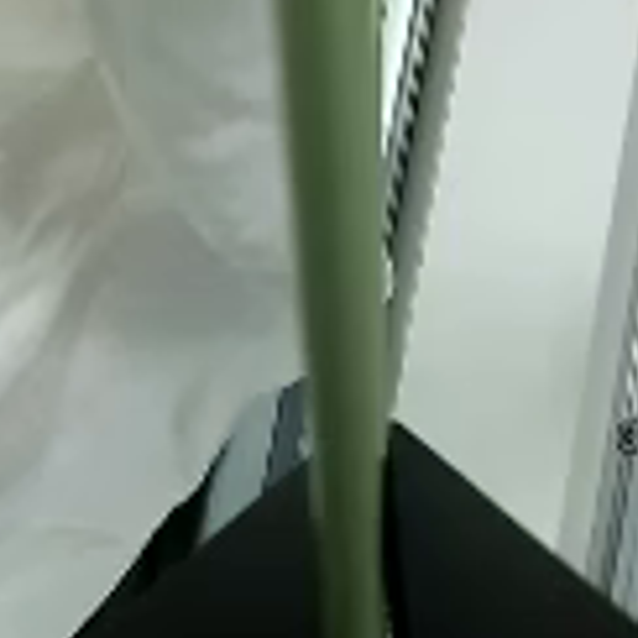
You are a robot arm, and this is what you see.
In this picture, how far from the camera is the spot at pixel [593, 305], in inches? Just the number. 14
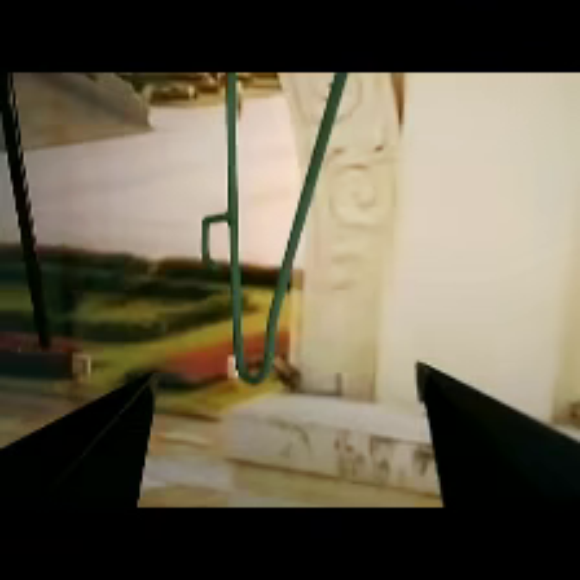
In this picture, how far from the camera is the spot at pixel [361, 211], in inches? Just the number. 10
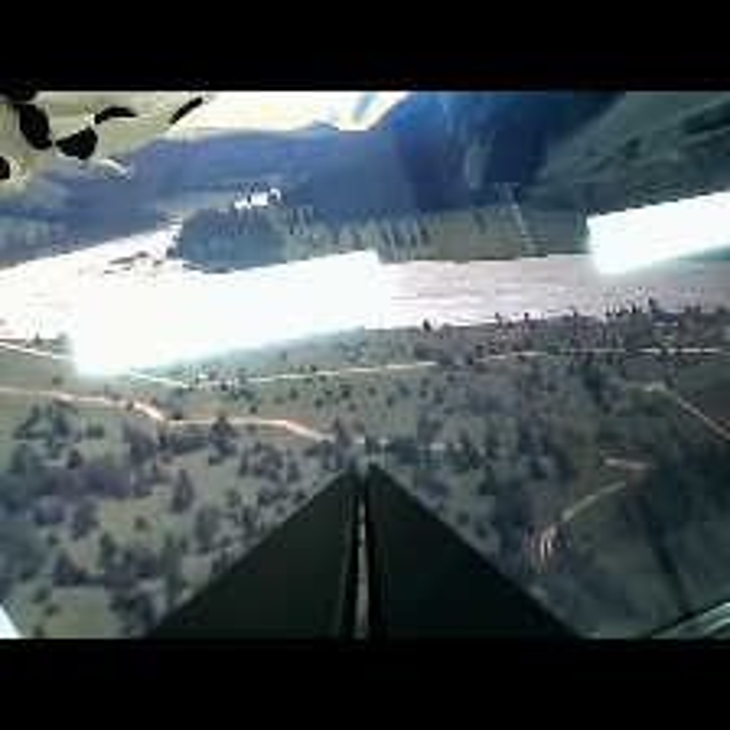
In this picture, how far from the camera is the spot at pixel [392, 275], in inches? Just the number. 22
